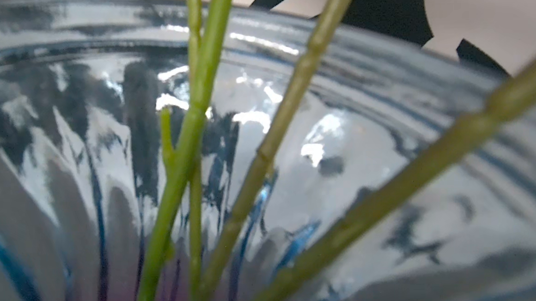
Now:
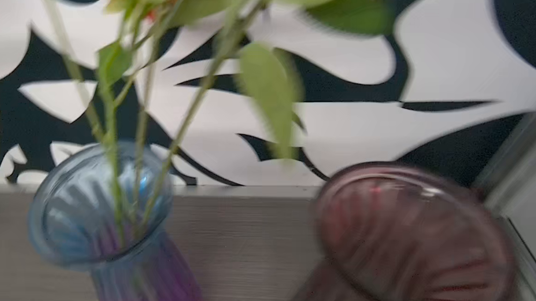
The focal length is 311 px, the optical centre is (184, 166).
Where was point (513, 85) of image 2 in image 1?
out of view
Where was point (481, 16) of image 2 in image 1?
out of view
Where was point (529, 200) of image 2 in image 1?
out of view
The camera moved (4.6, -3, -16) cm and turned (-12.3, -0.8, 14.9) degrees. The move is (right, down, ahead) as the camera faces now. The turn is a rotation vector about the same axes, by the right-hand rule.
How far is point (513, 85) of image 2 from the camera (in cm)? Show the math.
Same point in image 1: out of view, so can't triangulate
Depth by eye ≈ 34.8 cm
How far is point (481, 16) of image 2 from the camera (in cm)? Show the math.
Same point in image 1: out of view, so can't triangulate
Depth by eye ≈ 30.9 cm
